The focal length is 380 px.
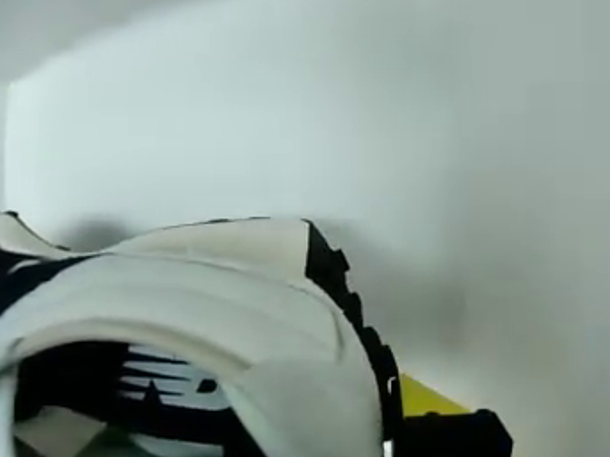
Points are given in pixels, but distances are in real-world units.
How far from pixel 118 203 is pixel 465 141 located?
211 mm

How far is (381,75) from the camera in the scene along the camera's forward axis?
0.179 meters

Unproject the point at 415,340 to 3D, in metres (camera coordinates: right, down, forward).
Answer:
(0.058, 0.061, 0.189)

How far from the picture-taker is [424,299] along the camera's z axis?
7.33 inches

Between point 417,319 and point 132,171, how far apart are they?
0.192 metres

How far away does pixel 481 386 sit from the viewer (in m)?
0.168

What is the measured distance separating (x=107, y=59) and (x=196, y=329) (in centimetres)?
22.6

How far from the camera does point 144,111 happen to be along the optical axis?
0.213 meters

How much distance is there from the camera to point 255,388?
3.01 inches

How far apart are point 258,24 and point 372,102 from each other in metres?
0.082

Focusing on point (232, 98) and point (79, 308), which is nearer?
point (79, 308)

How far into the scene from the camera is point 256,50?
0.633ft

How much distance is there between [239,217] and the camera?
20.7 cm

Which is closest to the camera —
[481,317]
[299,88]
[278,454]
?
[278,454]

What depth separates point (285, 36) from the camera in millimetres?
188

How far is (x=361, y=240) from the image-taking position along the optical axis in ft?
0.626

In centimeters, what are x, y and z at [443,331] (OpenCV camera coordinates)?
(7.3, 5.5, 18.5)

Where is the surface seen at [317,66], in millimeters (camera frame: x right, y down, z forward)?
(4, -86, 186)

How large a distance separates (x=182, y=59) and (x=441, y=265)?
192 millimetres

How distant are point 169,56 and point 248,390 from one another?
0.675 feet

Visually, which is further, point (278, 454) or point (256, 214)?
point (256, 214)

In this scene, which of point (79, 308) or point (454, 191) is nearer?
point (79, 308)

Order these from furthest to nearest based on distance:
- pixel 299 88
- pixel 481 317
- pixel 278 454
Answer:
1. pixel 299 88
2. pixel 481 317
3. pixel 278 454
